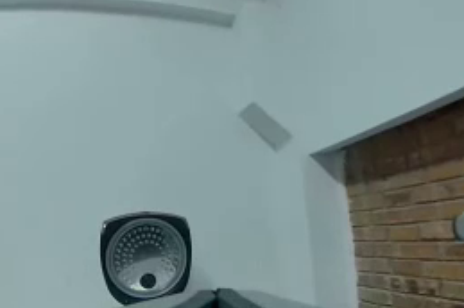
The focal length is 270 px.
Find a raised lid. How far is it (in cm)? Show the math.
Location: (147, 258)
Edges: (101, 258), (190, 258)
Span in pixels = 190 - 101 = 89 px
True span ≈ 25.6 cm
Distance = focal length × true span / span in pixels = 270 × 25.6 / 89 = 77.7 cm
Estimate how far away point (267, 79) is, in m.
1.046
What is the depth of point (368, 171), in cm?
92.2
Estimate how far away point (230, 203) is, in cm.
105.0
